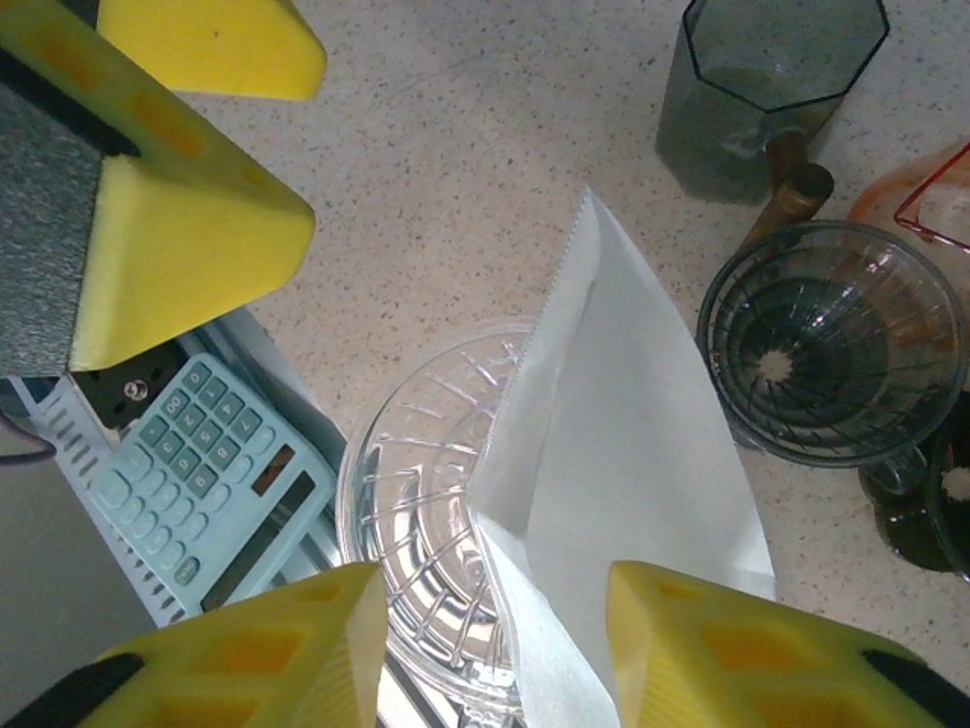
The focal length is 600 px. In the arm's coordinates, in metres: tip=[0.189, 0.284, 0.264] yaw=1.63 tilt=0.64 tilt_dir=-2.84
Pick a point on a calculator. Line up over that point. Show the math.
Calculator: pixel (214, 489)
Spot straight below the gripper: (572, 500)
Gap right in the picture ≈ -0.211 m
Gap up in the picture ≈ 0.007 m
Picture right, in the arm's axes = (cos(yaw), sin(yaw)) = (cos(1.63), sin(1.63)) = (-0.059, 0.998)
Picture up, in the arm's axes = (-sin(yaw), cos(yaw)) = (-0.998, -0.059)
Move = gap right × picture right + gap up × picture up = -0.211 × (-0.059, 0.998) + 0.007 × (-0.998, -0.059) = (0.005, -0.211) m
Target = tip + move = (0.189, 0.284) + (0.005, -0.211) = (0.194, 0.073) m
Length of the move = √(0.005² + (-0.211)²) = 0.211 m
Lined up before the move (within 0.02 m)? 0.211 ≥ 0.02, so no
